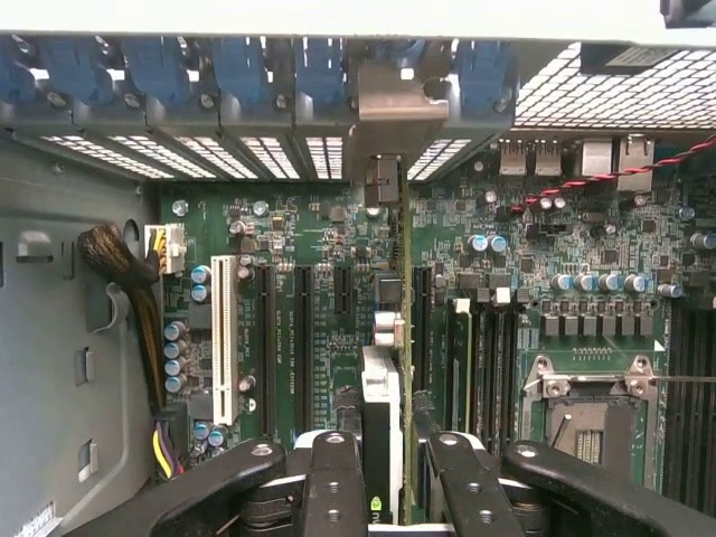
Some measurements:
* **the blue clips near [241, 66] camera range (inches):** 4.2
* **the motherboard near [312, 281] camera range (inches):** 9.1
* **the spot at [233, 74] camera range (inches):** 4.3
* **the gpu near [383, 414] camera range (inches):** 5.0
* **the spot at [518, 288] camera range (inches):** 9.3
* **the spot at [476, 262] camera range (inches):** 9.2
